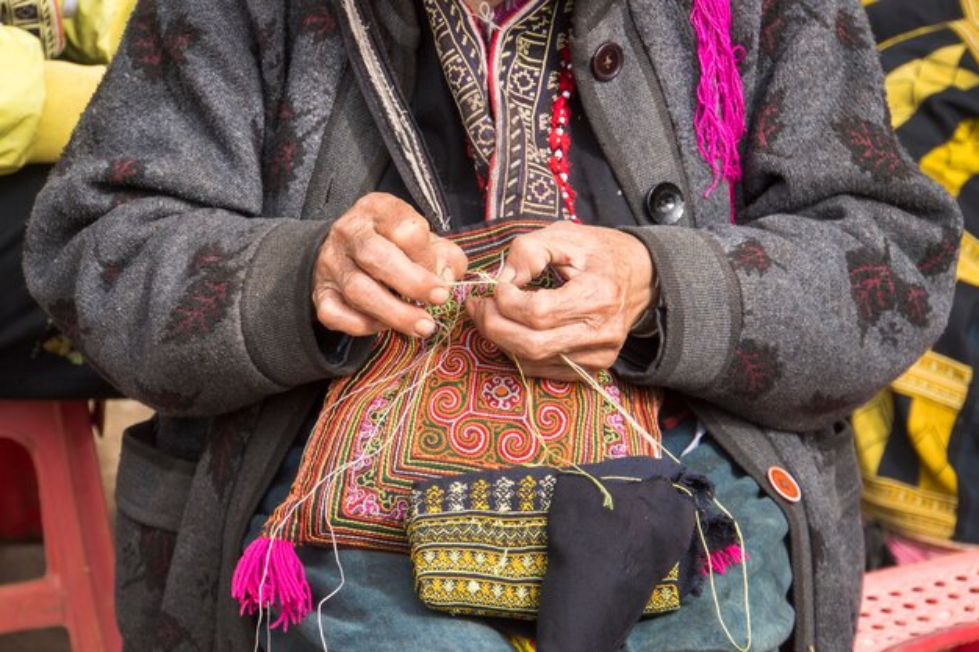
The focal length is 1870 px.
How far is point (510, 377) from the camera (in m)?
1.08
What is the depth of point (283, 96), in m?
1.18
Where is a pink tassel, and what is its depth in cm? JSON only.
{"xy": [272, 582], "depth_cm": 104.5}
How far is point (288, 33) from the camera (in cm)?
118.1
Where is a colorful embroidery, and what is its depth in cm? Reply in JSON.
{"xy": [448, 427], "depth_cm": 106.5}
